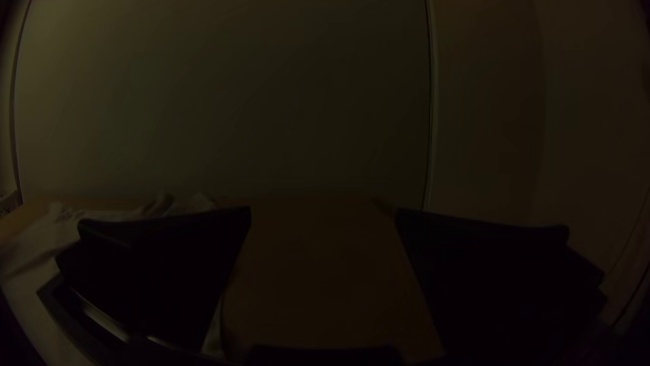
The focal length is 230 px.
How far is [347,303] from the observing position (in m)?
0.223

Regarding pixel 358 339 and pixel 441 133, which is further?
pixel 441 133

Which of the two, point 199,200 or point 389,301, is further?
point 199,200

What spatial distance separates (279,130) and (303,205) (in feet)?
0.658

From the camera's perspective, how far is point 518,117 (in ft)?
1.306

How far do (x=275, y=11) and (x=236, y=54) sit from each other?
0.157m

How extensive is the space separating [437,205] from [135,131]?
960 millimetres

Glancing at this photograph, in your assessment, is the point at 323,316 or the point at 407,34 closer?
the point at 323,316

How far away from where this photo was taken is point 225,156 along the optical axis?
556 millimetres

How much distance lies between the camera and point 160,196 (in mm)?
523

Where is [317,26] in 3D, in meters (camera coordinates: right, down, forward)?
(-0.018, -0.341, 0.554)

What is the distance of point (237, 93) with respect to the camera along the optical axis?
1.763 ft

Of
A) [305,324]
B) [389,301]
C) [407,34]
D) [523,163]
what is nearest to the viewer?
[305,324]

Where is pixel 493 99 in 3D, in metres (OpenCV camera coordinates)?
(0.433, -0.140, 0.468)

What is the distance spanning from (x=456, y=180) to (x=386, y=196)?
0.225 m

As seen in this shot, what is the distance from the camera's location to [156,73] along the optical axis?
47.0 centimetres

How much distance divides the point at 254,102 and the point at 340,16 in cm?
33.3

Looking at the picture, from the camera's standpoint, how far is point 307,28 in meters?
0.549

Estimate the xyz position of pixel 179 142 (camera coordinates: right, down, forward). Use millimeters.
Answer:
(-374, -31, 519)

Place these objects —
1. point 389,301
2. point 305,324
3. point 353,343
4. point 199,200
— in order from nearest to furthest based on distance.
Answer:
point 353,343 → point 305,324 → point 389,301 → point 199,200

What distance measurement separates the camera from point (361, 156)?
0.648 meters

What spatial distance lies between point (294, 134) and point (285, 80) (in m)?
0.139

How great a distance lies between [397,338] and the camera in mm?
165
